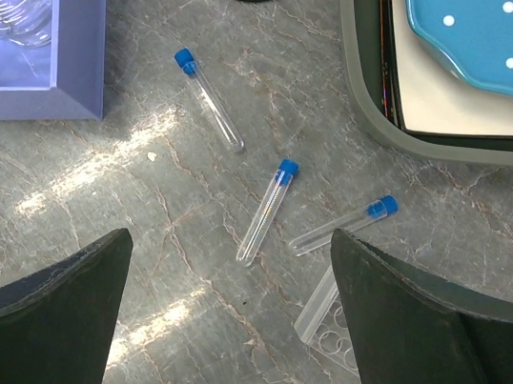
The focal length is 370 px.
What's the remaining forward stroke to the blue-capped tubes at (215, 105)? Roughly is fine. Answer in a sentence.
The forward distance from the fingertips along the gripper's pointing direction to the blue-capped tubes at (215, 105) is 0.16 m.

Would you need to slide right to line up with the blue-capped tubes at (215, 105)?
Nope.

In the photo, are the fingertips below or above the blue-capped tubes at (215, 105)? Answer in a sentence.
The fingertips appear below the blue-capped tubes at (215, 105) in the photo.

